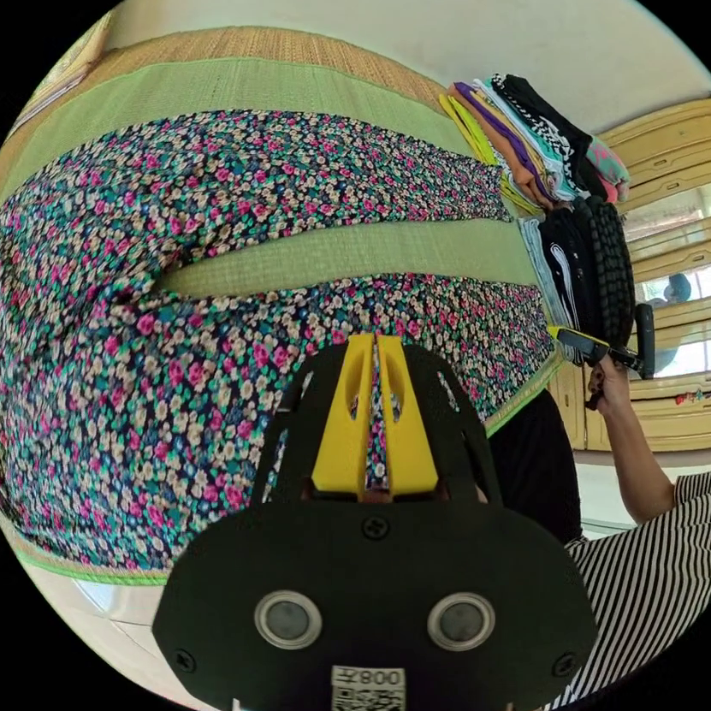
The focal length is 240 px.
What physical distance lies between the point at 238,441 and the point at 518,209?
97.9 cm

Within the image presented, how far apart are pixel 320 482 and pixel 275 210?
29.9cm

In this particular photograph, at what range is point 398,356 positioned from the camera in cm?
10.5

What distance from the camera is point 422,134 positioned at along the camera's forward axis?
15.91 inches

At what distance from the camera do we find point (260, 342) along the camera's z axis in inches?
9.46

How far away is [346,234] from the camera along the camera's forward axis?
0.304 m

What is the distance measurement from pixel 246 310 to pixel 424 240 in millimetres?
305

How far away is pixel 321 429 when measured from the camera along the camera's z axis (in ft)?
0.257

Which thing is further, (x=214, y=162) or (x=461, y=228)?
(x=461, y=228)

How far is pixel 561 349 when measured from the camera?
23.41 inches

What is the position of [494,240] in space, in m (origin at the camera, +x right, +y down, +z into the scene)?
(0.340, -0.284, 0.487)

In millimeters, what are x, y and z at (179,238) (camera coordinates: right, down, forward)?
(-194, -122, 201)

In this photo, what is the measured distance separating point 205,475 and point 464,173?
0.755m

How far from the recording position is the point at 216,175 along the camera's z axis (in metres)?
0.223

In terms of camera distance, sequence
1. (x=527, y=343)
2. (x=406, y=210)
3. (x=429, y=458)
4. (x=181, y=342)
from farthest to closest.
(x=527, y=343), (x=406, y=210), (x=181, y=342), (x=429, y=458)

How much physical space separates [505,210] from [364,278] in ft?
1.901

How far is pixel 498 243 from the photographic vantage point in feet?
1.623

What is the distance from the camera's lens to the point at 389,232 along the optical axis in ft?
1.102

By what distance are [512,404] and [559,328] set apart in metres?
0.300

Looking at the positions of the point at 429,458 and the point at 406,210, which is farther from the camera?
the point at 406,210

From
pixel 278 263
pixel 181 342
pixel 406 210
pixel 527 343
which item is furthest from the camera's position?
pixel 527 343

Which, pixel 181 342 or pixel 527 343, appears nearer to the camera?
pixel 181 342

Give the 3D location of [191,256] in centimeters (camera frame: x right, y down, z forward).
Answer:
(-18.1, -10.4, 21.3)
